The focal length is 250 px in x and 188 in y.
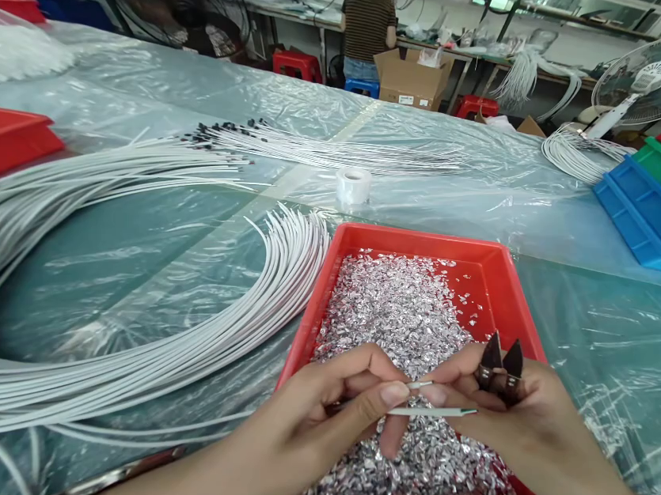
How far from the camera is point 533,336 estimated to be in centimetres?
21.8

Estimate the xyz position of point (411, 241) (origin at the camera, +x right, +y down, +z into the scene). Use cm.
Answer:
(11.8, -1.3, 35.1)

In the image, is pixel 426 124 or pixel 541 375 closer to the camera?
pixel 541 375

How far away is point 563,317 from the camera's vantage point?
0.284 metres

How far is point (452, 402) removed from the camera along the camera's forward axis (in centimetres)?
11.6

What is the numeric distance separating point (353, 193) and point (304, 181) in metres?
0.108

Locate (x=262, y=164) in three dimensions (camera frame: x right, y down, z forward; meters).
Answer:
(-0.131, -0.222, 0.554)

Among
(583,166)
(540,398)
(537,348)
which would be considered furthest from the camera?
(583,166)

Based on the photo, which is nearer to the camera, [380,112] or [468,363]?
[468,363]

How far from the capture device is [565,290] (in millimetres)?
315

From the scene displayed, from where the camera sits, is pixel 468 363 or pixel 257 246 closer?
pixel 468 363

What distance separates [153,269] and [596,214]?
837mm

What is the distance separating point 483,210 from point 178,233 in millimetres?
520

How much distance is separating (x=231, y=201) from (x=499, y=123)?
144.4cm

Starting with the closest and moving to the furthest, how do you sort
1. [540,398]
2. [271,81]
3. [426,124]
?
[540,398]
[426,124]
[271,81]

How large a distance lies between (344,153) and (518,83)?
6.881 feet

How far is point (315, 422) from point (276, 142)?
0.632m

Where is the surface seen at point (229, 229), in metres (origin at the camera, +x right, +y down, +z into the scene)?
(-0.144, -0.035, 0.422)

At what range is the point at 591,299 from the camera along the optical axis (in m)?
0.299

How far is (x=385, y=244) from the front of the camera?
0.368 meters

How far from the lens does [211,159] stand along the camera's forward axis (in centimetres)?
54.1

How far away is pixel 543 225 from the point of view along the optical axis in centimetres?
42.2

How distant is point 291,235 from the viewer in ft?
1.293
